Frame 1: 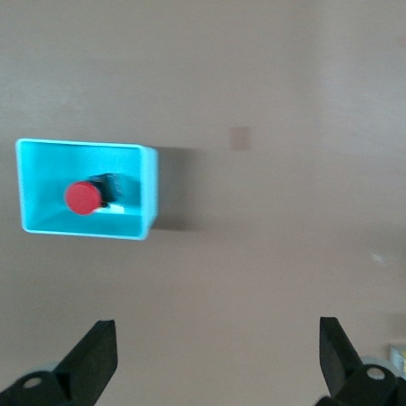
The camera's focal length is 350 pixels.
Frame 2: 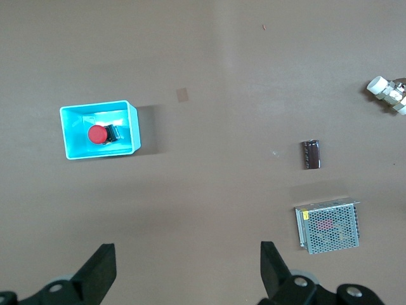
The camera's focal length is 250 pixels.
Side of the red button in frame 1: left.
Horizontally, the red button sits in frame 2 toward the left.
